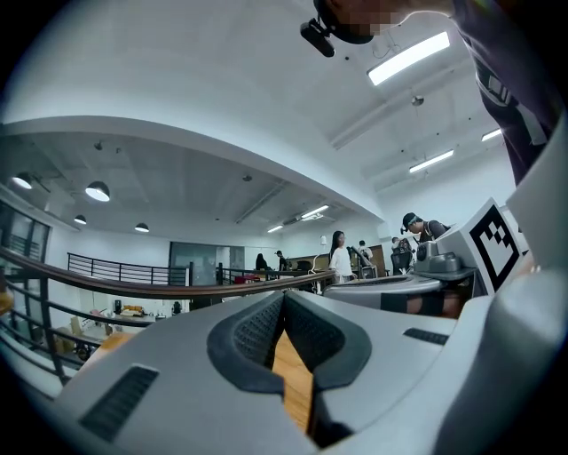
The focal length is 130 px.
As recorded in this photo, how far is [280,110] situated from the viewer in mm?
2142

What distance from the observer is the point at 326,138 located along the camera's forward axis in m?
3.038

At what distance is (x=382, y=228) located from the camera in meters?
4.892

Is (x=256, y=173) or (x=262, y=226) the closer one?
(x=256, y=173)

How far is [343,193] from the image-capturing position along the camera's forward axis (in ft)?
8.864

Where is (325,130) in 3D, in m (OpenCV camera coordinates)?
(1.013, -2.482, 2.933)

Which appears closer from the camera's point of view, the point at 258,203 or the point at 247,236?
the point at 258,203

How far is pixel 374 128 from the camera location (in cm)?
269.2

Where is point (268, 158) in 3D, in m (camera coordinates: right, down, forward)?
(-0.217, -0.862, 1.577)

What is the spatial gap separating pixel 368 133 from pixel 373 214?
248.4cm

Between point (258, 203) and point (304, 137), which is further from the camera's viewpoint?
point (258, 203)

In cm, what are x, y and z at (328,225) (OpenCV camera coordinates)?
(222.7, -8.4, 674.5)

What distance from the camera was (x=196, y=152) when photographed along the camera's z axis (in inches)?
113.86

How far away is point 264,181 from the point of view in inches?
175.27

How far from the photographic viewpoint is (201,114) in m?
1.133

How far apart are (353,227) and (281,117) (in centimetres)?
547.7

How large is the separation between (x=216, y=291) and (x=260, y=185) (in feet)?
14.061

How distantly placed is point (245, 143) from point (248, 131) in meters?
0.277

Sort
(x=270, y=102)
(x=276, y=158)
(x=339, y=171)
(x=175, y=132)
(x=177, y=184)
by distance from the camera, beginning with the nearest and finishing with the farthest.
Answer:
(x=175, y=132)
(x=276, y=158)
(x=270, y=102)
(x=339, y=171)
(x=177, y=184)

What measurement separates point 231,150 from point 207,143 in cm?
28.0

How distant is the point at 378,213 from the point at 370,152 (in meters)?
2.176

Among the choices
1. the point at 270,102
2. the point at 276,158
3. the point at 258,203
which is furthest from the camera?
the point at 258,203

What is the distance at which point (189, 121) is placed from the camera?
1.016 metres
